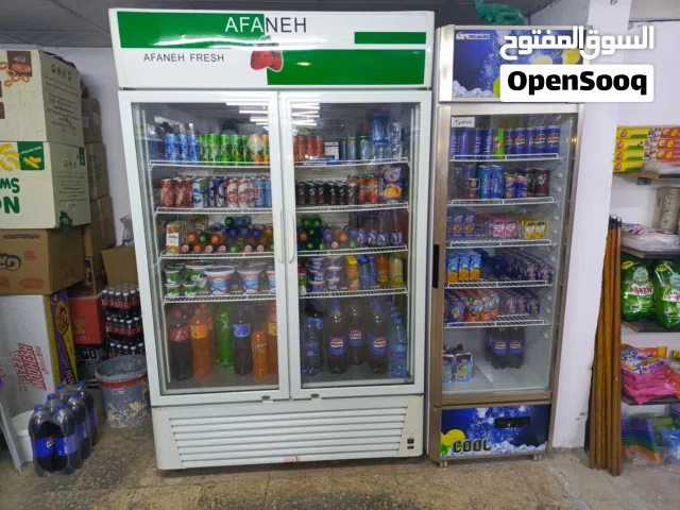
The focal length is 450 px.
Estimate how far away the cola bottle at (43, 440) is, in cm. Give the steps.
Edge pixels: (40, 404), (43, 475)
Physical size ≈ 34.5 cm
Size in the image = sqrt((43 - 40)^2 + (475 - 404)^2) = 71 px
Depth = focal length * physical size / size in the image = 450 * 34.5 / 71 = 218.7 cm
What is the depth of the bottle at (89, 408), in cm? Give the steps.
Edge pixels: (80, 382), (97, 442)
Physical size ≈ 33.6 cm
Size in the image = sqrt((97 - 80)^2 + (442 - 382)^2) = 62 px
Depth = focal length * physical size / size in the image = 450 * 33.6 / 62 = 243.9 cm
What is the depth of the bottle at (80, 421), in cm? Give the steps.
Edge pixels: (72, 391), (89, 455)
Physical size ≈ 33.5 cm
Size in the image = sqrt((89 - 72)^2 + (455 - 391)^2) = 66 px
Depth = focal length * physical size / size in the image = 450 * 33.5 / 66 = 228.4 cm
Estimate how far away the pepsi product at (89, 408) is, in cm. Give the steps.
Edge pixels: (81, 381), (96, 442)
Physical size ≈ 33.6 cm
Size in the image = sqrt((96 - 81)^2 + (442 - 381)^2) = 63 px
Depth = focal length * physical size / size in the image = 450 * 33.6 / 63 = 240.0 cm
